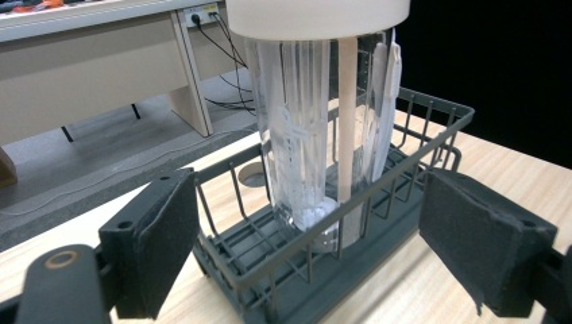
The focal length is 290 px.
How far from the camera would you say point x=111, y=22 is? 1224 millimetres
Find the distance between point x=143, y=227 and the camera. 67 millimetres
Pick the farther one: the jar seen at x=317, y=135 or point x=78, y=20. point x=78, y=20
I'd like to know which is nearer the camera: point x=178, y=182 or point x=173, y=128. point x=178, y=182
Estimate how far point x=78, y=20 lies from the jar seen at x=317, y=135 in the physical scene. 1395 millimetres
